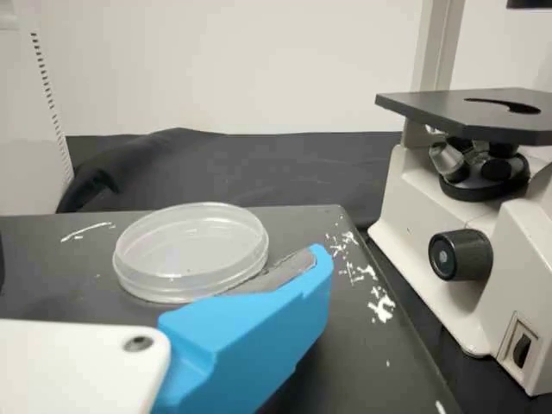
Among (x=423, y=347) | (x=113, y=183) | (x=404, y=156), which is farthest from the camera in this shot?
(x=113, y=183)

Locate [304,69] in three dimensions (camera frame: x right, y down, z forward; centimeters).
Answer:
(8.8, -38.9, 105.9)

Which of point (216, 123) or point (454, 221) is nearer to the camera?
point (454, 221)

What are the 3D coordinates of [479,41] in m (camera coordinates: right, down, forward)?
(0.549, -0.441, 1.009)

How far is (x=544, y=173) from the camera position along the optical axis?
0.966 ft

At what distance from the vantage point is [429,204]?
1.310ft

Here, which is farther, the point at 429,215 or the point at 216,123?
the point at 216,123

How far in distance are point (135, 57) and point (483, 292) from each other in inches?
40.93

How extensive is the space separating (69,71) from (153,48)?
0.827 ft

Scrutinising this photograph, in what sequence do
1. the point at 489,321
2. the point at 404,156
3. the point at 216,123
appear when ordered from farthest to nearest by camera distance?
1. the point at 216,123
2. the point at 404,156
3. the point at 489,321

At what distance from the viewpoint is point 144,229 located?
0.250 meters

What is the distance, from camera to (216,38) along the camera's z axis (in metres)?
1.026

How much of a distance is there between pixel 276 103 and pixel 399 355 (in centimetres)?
100.5

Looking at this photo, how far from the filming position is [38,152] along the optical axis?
1.669ft

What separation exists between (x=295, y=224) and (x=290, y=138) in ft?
2.570

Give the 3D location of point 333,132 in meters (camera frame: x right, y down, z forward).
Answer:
(0.176, -0.218, 1.087)

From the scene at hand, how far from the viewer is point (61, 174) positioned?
579 millimetres

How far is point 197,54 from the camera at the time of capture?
41.12 inches

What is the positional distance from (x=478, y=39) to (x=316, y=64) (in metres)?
0.426

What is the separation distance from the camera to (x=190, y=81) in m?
1.078

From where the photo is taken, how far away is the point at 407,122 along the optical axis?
441mm

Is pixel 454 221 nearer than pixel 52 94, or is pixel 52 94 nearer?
pixel 454 221
